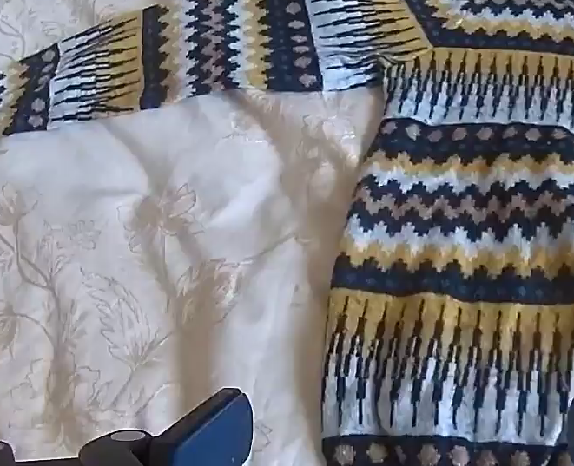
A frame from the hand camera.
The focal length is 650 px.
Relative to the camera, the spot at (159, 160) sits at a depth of 0.469m.
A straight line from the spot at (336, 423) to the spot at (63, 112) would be 0.337m long.
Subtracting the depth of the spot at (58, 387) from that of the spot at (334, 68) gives 0.097m.
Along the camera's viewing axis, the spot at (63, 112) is 0.502m out.
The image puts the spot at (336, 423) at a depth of 0.324m.
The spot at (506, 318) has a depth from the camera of 0.340m.
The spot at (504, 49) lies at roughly 0.459m from the camera.
